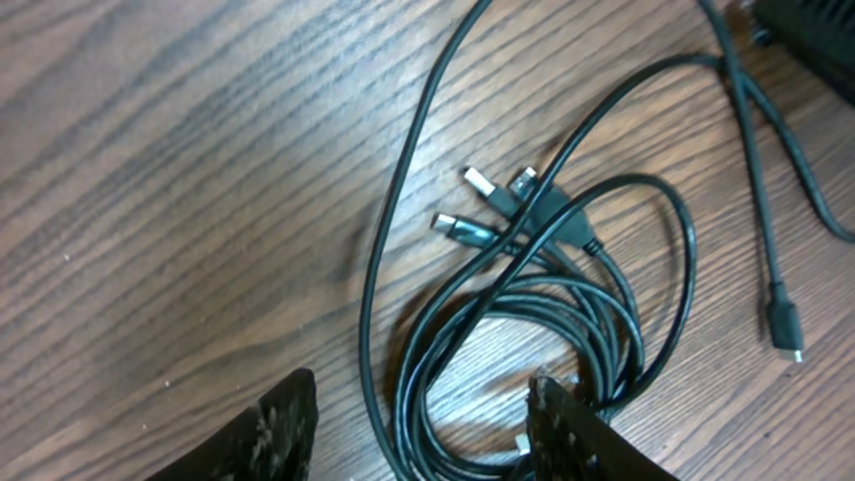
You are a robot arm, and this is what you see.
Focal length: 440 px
How far is the small plug located at (782, 313) from where the fingertips are? -> About 8.6 inches from the small plug located at (782, 313).
